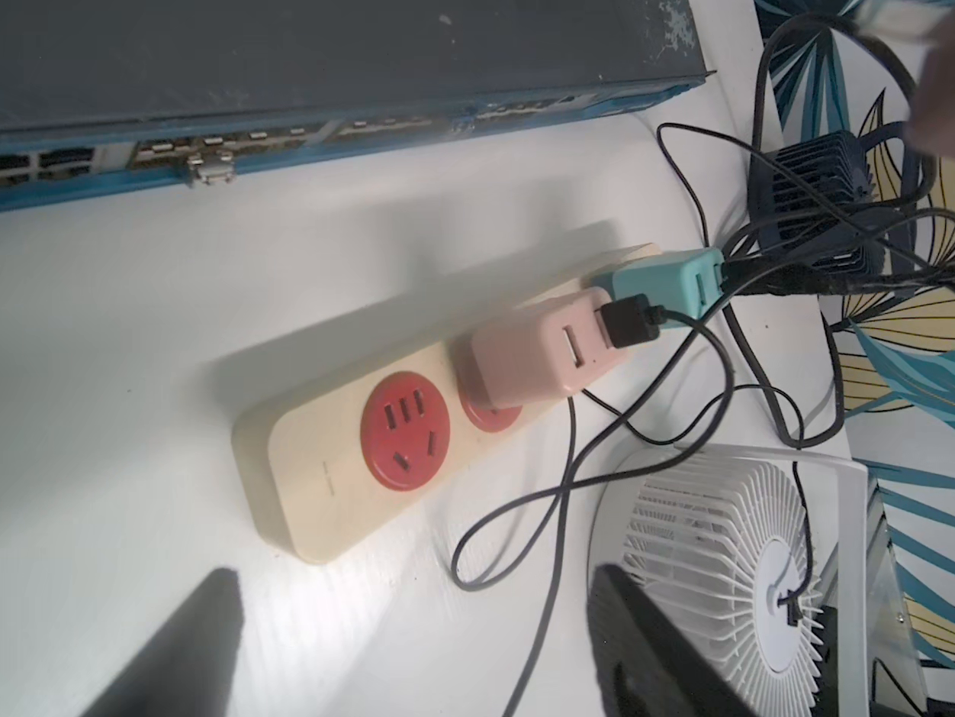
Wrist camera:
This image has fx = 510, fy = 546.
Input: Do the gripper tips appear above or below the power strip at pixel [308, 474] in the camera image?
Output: below
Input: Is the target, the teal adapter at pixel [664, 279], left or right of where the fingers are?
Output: right
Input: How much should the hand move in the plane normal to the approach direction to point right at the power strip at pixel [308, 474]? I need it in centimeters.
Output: 3.1 cm left / 2.6 cm down
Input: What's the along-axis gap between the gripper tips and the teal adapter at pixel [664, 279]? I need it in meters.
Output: about 0.129 m
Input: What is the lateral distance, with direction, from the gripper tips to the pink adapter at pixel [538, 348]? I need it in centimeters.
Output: 3.9 cm right
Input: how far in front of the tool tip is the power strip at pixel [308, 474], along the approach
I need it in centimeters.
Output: about 5.2 cm
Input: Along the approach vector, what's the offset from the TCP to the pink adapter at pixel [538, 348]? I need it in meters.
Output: about 0.071 m
